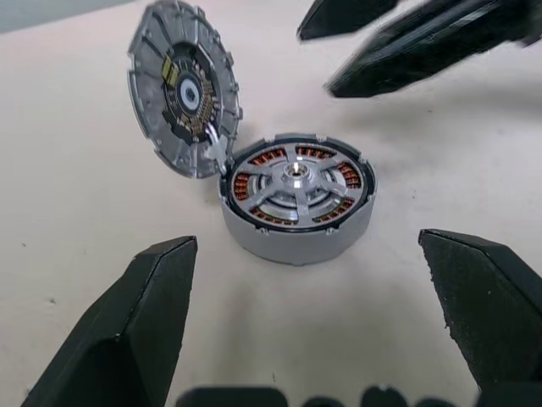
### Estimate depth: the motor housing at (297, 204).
Close to 0.152 metres.

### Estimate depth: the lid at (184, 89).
Close to 0.147 metres.

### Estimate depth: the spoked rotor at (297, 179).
Close to 0.163 metres.

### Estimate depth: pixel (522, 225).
Close to 0.165 metres.

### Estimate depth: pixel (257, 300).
Close to 0.144 metres.

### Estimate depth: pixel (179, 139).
Close to 0.140 metres.

